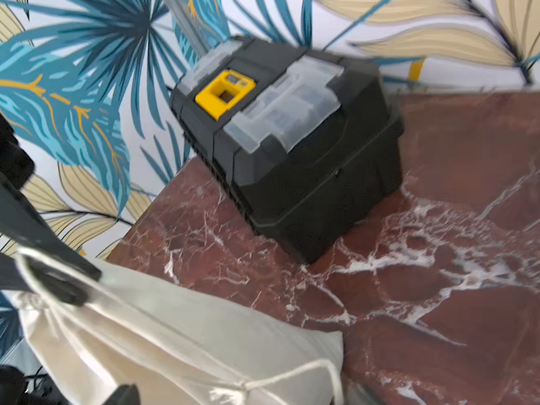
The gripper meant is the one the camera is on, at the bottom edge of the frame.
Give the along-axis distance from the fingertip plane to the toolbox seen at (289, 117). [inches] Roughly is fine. ~11 inches.
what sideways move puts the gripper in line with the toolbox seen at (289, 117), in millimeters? Right: 48 millimeters.
